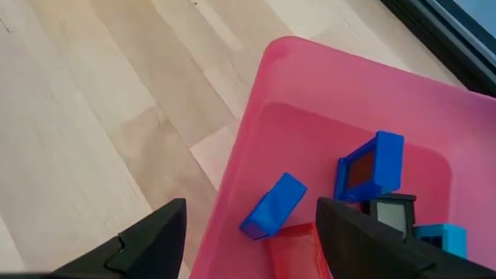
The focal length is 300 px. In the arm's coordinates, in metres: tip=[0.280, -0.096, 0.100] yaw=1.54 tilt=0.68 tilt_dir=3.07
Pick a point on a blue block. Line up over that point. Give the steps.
Blue block: pixel (274, 205)
Spot straight below the gripper: (236, 234)
Gap right in the image ≈ 0.017 m
Gap up in the image ≈ 0.011 m
Image right, in the arm's axes = (cos(yaw), sin(yaw)) = (cos(1.54), sin(1.54)) = (0.031, 1.000)
Image up, in the arm's axes = (-sin(yaw), cos(yaw)) = (-1.000, 0.031)
Move = gap right · image right + gap up · image up = 0.017 · (0.031, 1.000) + 0.011 · (-1.000, 0.031) = (-0.010, 0.017) m
Target = tip + move = (0.280, -0.096) + (-0.010, 0.017) = (0.270, -0.079) m
Length of the move = √((-0.010)² + 0.017²) = 0.01972 m
Already lined up (within 0.02 m)? 0.01972 < 0.02, so yes
